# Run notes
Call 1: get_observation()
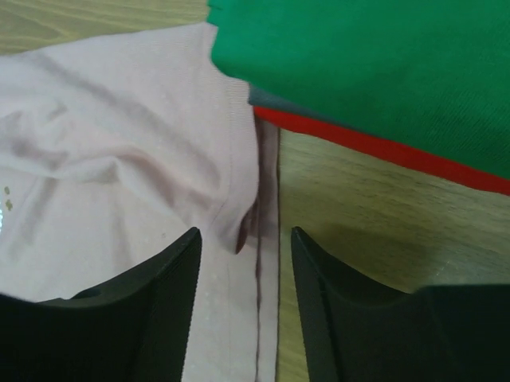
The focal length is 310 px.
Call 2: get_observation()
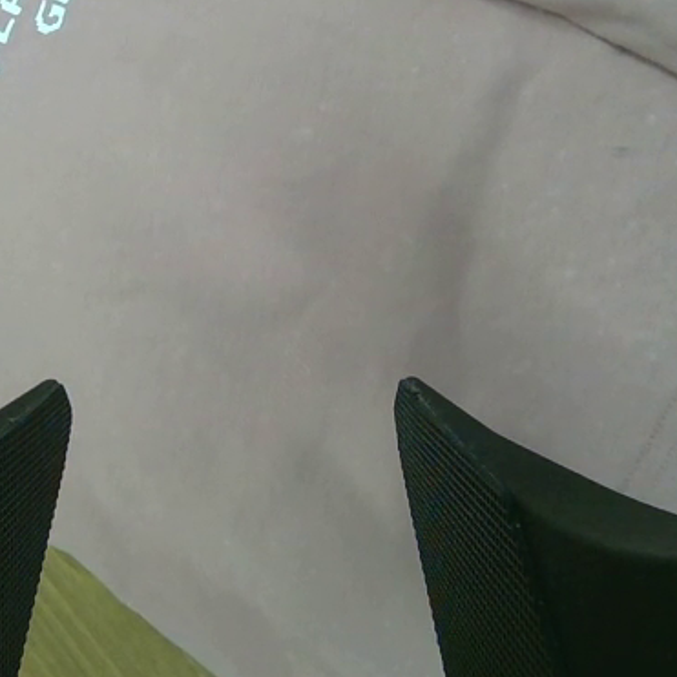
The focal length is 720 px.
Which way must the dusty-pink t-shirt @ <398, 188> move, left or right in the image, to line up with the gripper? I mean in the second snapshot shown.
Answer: Left
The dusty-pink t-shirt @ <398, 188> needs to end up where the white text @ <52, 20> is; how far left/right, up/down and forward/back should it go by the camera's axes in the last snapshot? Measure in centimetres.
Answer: 12.9 cm left; 7.5 cm up; 4.6 cm forward
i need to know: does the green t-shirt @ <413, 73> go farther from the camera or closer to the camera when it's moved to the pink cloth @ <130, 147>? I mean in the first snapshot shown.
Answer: Farther
